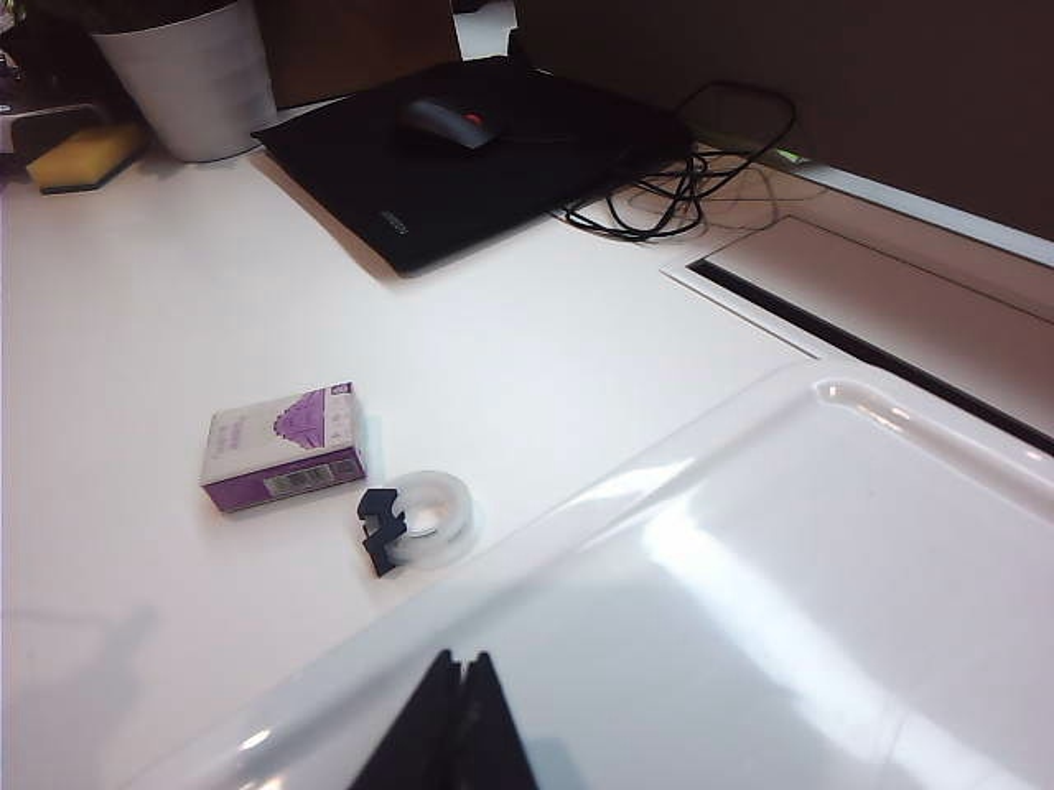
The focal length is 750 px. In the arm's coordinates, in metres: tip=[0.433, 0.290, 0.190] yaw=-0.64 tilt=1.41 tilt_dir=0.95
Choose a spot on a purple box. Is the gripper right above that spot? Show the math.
Purple box: pixel (282, 450)
Going straight down, the gripper lands: below the picture
Error right in the picture ≈ -0.137 m
Error up in the picture ≈ 0.207 m
Picture right, in the arm's axes = (cos(yaw), sin(yaw)) = (cos(-0.64), sin(-0.64)) = (0.802, -0.597)
Picture up, in the arm's axes = (-sin(yaw), cos(yaw)) = (0.597, 0.802)
Move = error right * picture right + error up * picture up = -0.137 * (0.802, -0.597) + 0.207 * (0.597, 0.802) = (0.014, 0.248) m
Goal = tip + move = (0.433, 0.290) + (0.014, 0.248) = (0.447, 0.538) m
Distance to move = sqrt(0.014^2 + 0.248^2) = 0.248 m
Lined up (within 0.02 m)? 0.248 >= 0.02, so no
